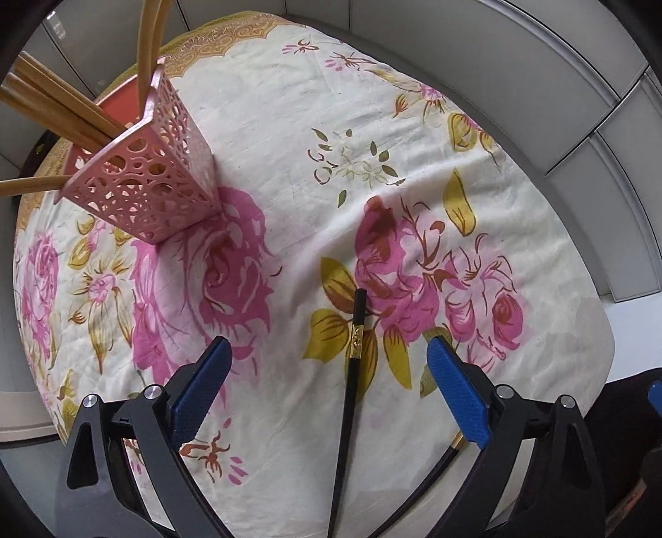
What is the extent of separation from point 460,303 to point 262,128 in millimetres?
207

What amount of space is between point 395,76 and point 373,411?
0.301m

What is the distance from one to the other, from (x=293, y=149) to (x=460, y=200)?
0.134m

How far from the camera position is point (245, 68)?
8.38 inches

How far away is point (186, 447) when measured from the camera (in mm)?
131

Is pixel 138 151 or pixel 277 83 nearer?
pixel 138 151

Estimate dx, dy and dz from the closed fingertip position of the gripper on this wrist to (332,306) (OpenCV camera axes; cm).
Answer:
(0.1, -1.3, 2.4)

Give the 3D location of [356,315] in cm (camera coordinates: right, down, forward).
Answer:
(1.5, 2.7, 15.0)

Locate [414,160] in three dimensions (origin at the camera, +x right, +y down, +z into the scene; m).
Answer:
(0.064, -0.085, 0.177)

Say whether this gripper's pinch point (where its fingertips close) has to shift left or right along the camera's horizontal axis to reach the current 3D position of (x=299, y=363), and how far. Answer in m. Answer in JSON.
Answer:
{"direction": "left", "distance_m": 0.019}

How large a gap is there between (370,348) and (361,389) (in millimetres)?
26

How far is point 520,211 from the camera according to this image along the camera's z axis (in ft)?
0.540

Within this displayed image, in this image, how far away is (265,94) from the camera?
0.658 feet

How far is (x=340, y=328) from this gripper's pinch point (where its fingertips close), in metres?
0.022

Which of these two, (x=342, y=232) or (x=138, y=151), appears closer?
(x=138, y=151)

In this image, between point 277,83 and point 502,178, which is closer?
point 502,178

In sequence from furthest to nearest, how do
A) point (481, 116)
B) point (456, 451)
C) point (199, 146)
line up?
point (481, 116) > point (199, 146) > point (456, 451)

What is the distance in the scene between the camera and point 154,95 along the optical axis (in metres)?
0.078

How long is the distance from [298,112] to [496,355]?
0.250 m

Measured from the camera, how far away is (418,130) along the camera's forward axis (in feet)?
0.603

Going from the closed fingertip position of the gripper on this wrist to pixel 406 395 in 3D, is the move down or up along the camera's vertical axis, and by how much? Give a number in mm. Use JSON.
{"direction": "down", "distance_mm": 43}

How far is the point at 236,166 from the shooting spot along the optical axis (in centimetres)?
18.1

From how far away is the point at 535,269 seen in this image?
0.505 feet

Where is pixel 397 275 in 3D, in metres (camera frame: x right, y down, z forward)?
(0.042, 0.003, 0.158)

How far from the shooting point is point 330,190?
0.568 ft

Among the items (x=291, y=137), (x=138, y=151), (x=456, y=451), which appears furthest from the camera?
(x=291, y=137)

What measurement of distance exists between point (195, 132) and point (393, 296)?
0.181 metres
